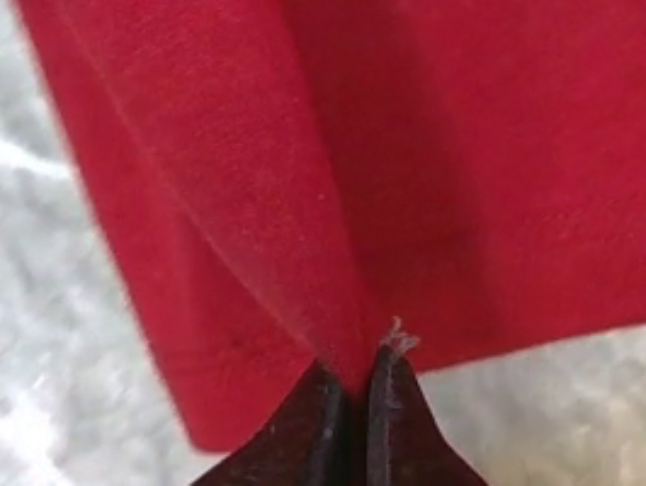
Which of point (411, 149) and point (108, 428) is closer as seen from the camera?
point (411, 149)

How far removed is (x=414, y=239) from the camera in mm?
186

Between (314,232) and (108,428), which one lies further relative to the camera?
(108,428)

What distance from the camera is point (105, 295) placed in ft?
0.657

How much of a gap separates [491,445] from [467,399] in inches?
0.50

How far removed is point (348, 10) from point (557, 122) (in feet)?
0.142

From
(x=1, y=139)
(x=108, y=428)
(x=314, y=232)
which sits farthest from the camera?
(x=108, y=428)

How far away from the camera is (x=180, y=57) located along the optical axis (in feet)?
0.541

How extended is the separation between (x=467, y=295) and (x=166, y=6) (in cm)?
7.9

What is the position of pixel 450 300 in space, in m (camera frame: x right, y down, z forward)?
(0.026, 0.011, 0.190)

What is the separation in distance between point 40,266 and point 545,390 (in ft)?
0.353

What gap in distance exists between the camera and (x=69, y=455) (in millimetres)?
215

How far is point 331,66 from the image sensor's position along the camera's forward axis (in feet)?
0.573

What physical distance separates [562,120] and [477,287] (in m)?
0.037

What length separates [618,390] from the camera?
197mm

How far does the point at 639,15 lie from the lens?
6.57 inches

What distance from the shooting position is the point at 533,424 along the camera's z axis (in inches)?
7.94

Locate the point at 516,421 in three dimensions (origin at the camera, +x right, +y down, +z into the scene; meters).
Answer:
(0.041, 0.038, 0.202)

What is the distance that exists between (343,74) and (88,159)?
0.173 ft

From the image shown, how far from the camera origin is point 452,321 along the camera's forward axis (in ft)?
0.631

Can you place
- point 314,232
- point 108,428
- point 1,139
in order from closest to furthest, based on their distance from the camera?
point 314,232 → point 1,139 → point 108,428

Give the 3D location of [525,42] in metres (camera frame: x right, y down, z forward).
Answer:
(0.037, -0.036, 0.170)

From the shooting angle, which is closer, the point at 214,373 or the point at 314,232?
the point at 314,232
